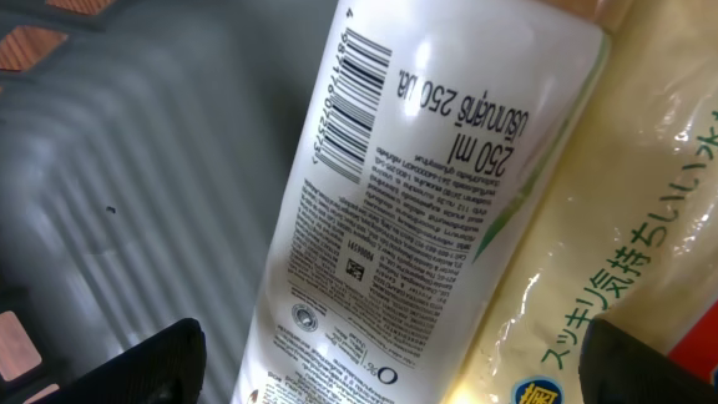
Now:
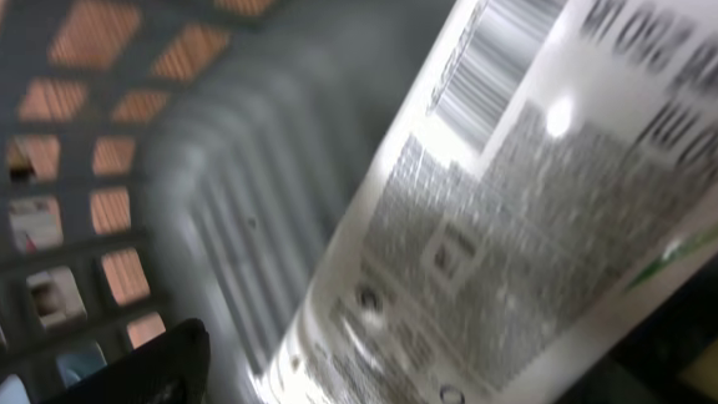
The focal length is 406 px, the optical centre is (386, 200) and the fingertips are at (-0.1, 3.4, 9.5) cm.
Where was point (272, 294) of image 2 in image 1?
[139, 278]
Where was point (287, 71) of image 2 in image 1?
[133, 67]
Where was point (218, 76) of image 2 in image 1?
[58, 70]
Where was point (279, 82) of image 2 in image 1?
[127, 77]
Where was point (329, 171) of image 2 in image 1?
[183, 159]
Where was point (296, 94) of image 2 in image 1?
[144, 88]
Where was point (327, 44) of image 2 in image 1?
[168, 44]
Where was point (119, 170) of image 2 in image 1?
out of view
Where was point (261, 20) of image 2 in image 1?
[101, 20]
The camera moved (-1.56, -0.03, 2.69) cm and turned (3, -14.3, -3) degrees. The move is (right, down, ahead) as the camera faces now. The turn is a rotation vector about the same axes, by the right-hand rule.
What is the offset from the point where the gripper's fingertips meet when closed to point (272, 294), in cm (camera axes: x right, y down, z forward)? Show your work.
Same point in image 1: (139, 278)
Lens distortion: small, but the parallax is too slight for a reliable depth
Estimated depth ≈ 15.8 cm
Right of the camera = (x − centre x) × depth ÷ focal length = (272 − 386) × 15.8 ÷ 406 = -4.4 cm
Down from the camera = (y − centre y) × depth ÷ focal length = (294 − 200) × 15.8 ÷ 406 = 3.7 cm
Offset = (right, down, depth) − fingertips = (-4.4, 3.7, 15.8) − (-0.1, 3.4, 9.5) = (-4.3, 0.3, 6.3) cm
Is that point where the fingertips would close? no
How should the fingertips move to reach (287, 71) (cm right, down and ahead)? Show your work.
Same point in image 1: (133, 67)
Lens distortion: small
Without the rotation = (133, 67) rotated by (-3, 14.3, 3) degrees = (265, 94)
Disparity in y = 94 − 71 = 23 px
Pixels from centre = 94 − 200 = -106 px
Depth = (focal length × move down − pixels from centre × move ahead) ÷ disparity = (406 × (-0.03) − (-106) × 2.69) ÷ 23 = (-12.18 − (-285.14)) ÷ 23 = 272.96 ÷ 23 = 11.9 cm
Right of the camera = (x − centre x) × depth ÷ focal length = (287 − 386) × 11.9 ÷ 406 = -2.9 cm
Down from the camera = (y − centre y) × depth ÷ focal length = (71 − 200) × 11.9 ÷ 406 = -3.8 cm
Offset = (right, down, depth) − fingertips = (-2.9, -3.8, 11.9) − (-0.1, 3.4, 9.5) = (-2.8, -7.2, 2.4) cm
Is that point where the fingertips would close? no
